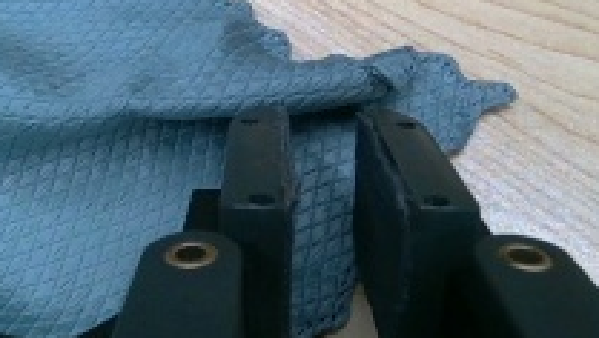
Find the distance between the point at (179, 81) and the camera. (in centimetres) 9.8 cm
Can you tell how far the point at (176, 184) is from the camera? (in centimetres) 9.7 cm
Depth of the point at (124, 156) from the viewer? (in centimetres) 9.7 cm
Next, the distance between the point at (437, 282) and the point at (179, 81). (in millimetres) 50 mm
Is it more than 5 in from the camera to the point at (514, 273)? No
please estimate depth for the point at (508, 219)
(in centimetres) 11.4 cm
